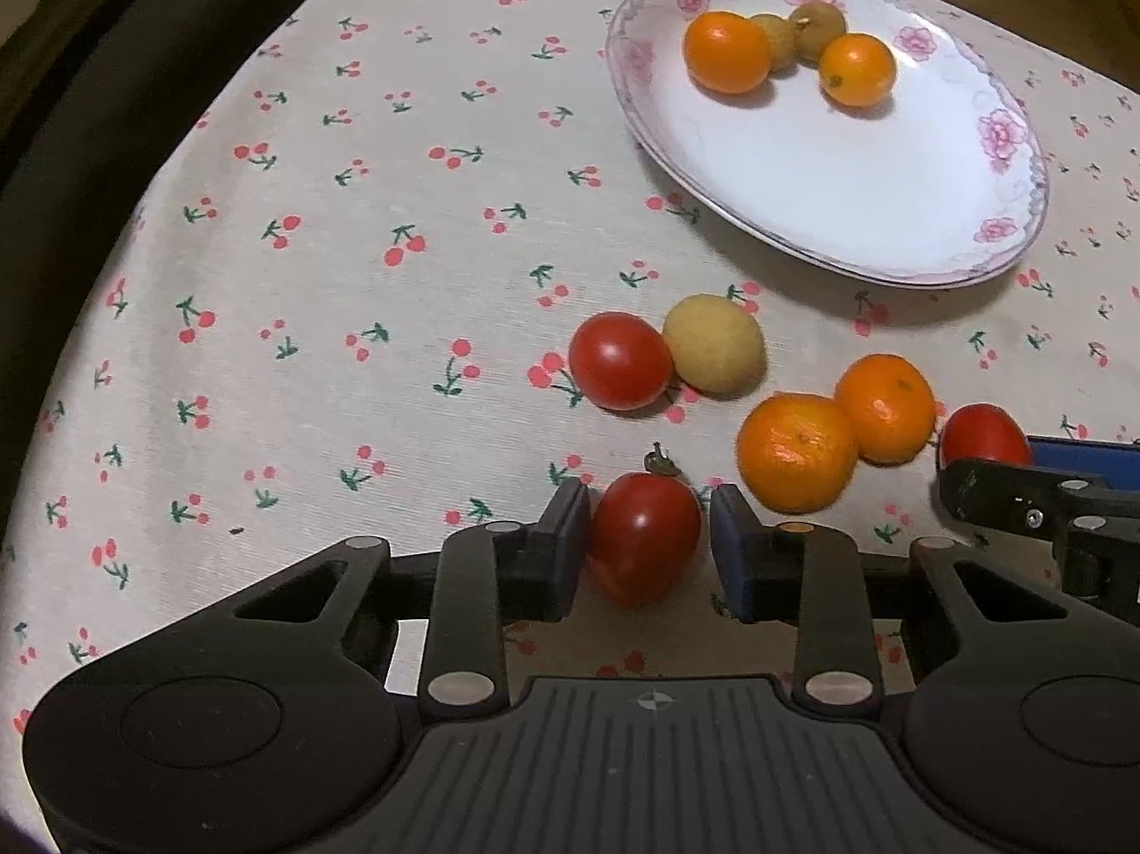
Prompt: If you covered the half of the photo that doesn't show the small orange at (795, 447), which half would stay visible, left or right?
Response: Right.

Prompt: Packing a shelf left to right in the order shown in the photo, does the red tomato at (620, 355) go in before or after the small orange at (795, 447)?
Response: Before.

